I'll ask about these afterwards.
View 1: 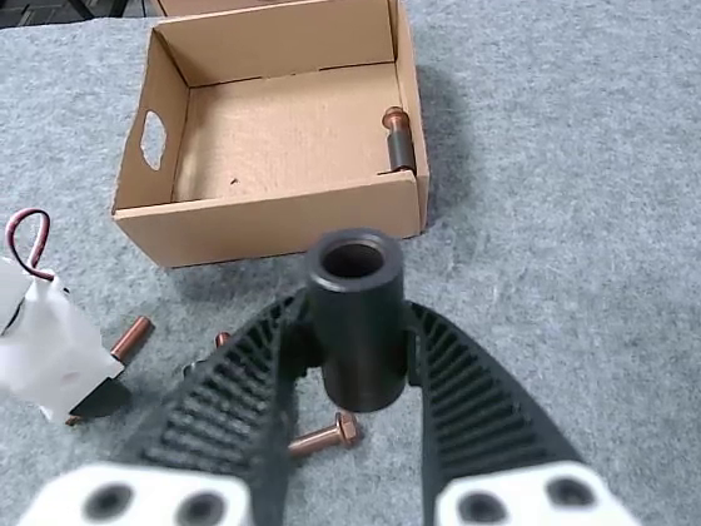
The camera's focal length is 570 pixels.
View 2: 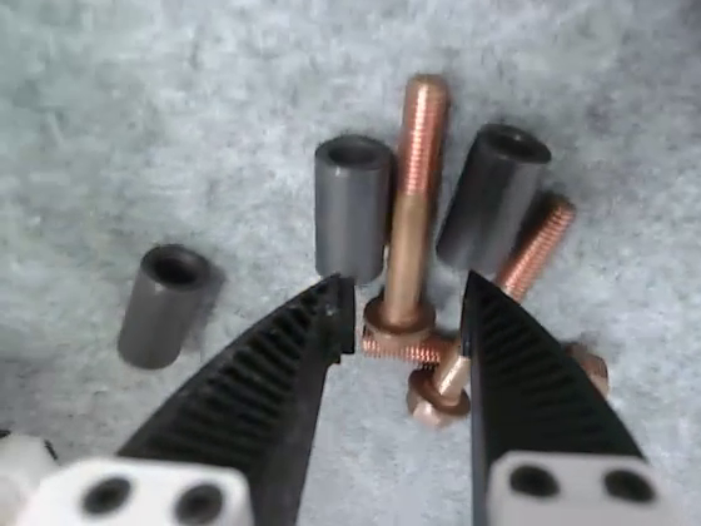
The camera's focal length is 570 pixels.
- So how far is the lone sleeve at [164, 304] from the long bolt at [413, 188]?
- 70 mm
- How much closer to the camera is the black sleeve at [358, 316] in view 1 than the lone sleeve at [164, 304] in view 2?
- 29 mm
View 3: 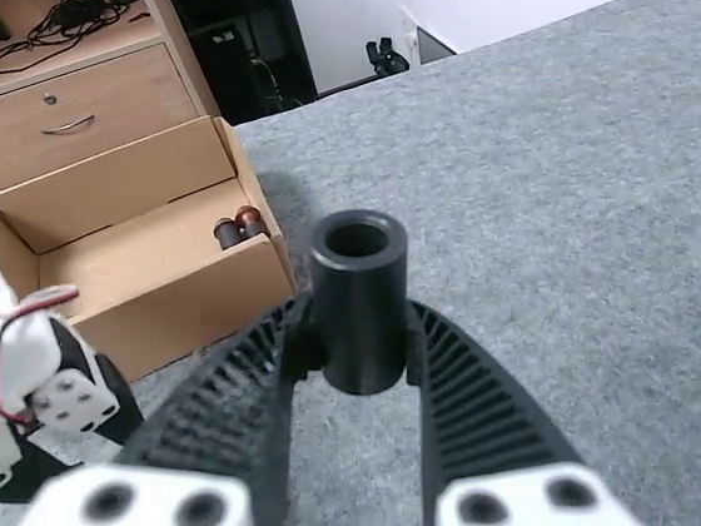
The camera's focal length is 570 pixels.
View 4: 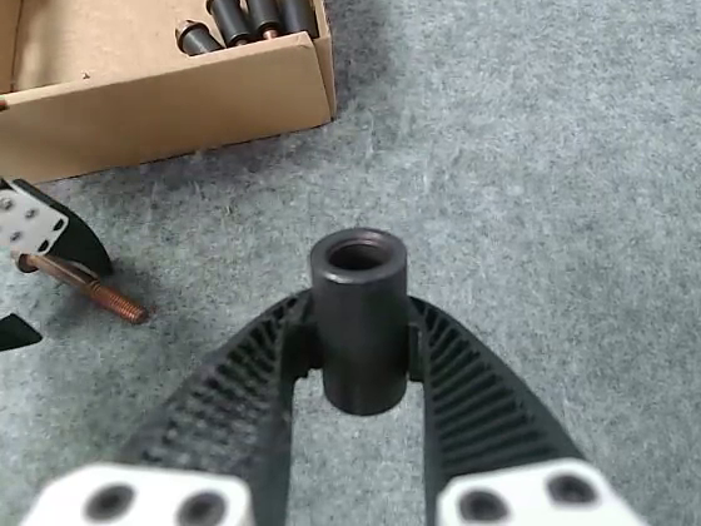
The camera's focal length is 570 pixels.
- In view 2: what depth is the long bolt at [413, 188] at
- 134 mm
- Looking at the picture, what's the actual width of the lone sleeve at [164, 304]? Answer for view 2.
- 18 mm
